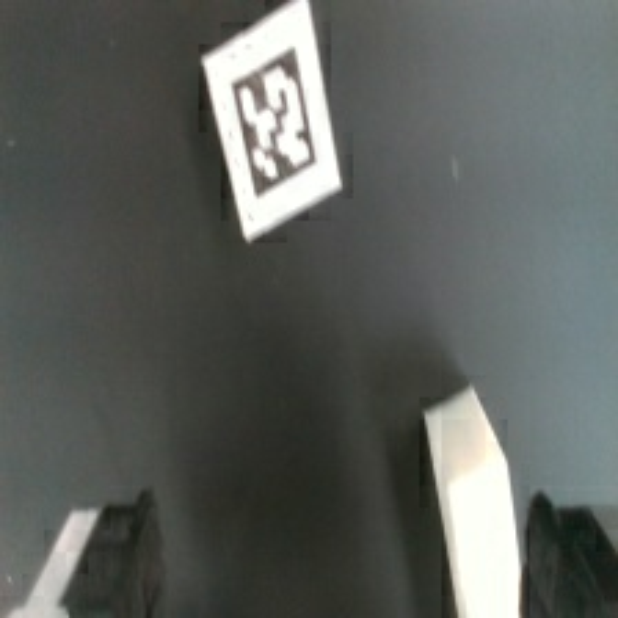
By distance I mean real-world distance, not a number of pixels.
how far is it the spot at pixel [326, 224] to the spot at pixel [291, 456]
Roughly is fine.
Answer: Close to 6 cm.
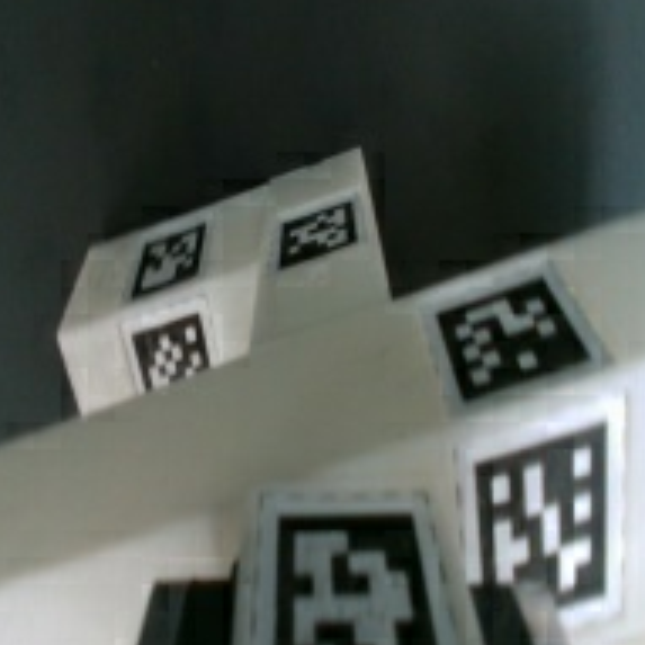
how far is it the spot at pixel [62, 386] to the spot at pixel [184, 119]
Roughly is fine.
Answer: Close to 7 cm.
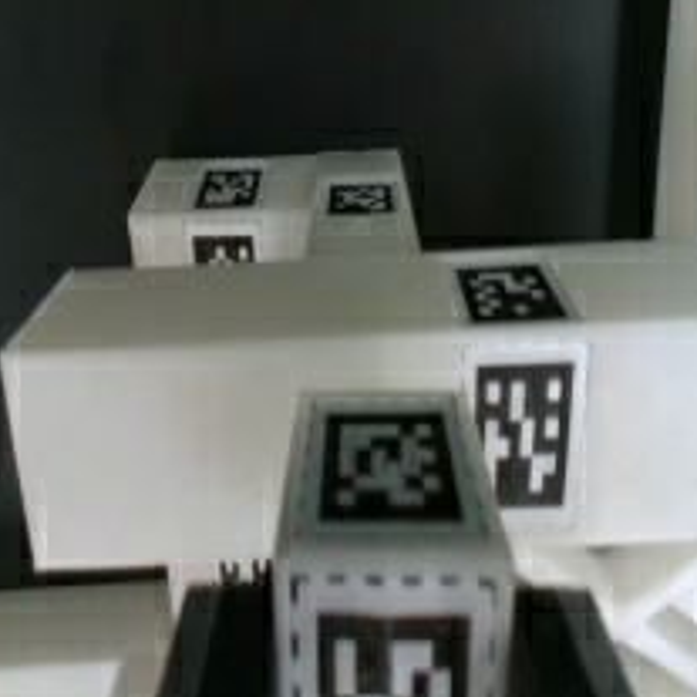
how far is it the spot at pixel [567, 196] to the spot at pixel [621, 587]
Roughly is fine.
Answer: Close to 10 cm.
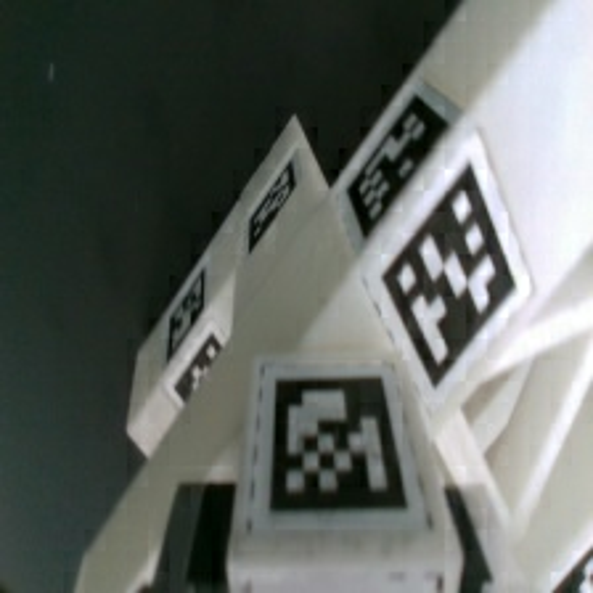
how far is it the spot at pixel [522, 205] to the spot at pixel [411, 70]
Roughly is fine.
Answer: Close to 10 cm.
